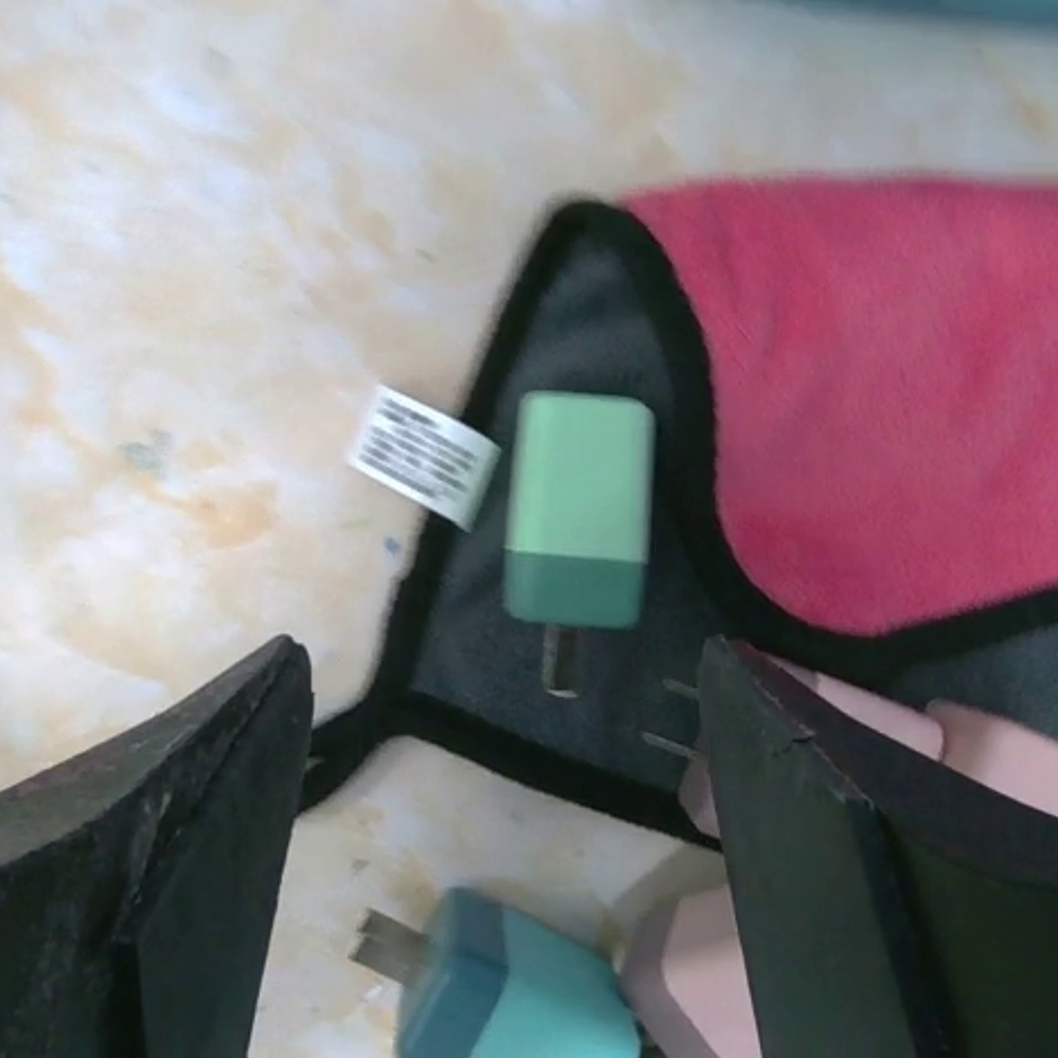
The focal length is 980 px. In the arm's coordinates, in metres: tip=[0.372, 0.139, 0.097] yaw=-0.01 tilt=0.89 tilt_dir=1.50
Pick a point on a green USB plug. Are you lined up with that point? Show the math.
Green USB plug: pixel (587, 436)
Where the gripper would land if it went straight down: (492, 619)
Gap right in the image ≈ 0.017 m
Gap up in the image ≈ 0.039 m
Image right, in the arm's axes = (cos(yaw), sin(yaw)) = (cos(-0.01), sin(-0.01)) = (1.000, -0.010)
Image up, in the arm's axes = (-sin(yaw), cos(yaw)) = (0.010, 1.000)
Move = gap right × image right + gap up × image up = 0.017 × (1.000, -0.010) + 0.039 × (0.010, 1.000) = (0.017, 0.039) m
Goal = tip + move = (0.372, 0.139) + (0.017, 0.039) = (0.389, 0.178) m
Distance to move = √(0.017² + 0.039²) = 0.043 m
Lined up (within 0.02 m)? 0.043 ≥ 0.02, so no
